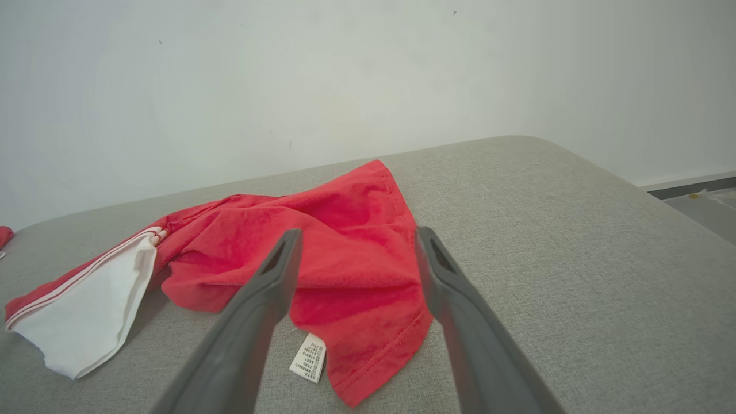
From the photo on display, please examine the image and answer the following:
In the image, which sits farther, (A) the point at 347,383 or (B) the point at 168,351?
(B) the point at 168,351

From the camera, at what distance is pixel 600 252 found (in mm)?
244

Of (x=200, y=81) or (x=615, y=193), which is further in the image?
(x=200, y=81)

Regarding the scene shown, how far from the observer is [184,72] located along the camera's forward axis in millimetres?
563

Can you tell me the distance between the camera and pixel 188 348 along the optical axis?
223 mm

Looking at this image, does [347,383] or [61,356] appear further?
[61,356]

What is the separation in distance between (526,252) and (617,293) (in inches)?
2.79

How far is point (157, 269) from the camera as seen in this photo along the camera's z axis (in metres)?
0.252

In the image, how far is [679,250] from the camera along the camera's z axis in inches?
9.32

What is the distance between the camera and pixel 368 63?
0.576 m

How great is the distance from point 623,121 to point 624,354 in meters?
0.739

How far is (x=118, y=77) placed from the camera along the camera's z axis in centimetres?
55.8

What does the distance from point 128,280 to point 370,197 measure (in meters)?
0.241

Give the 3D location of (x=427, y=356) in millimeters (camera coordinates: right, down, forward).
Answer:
(41, 90, 198)

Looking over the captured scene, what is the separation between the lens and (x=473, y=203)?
322 millimetres

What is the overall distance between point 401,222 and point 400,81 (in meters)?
0.431

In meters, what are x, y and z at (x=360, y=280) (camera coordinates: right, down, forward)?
(-0.006, 0.038, 0.208)

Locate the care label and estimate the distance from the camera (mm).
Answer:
[308,349], 206 mm
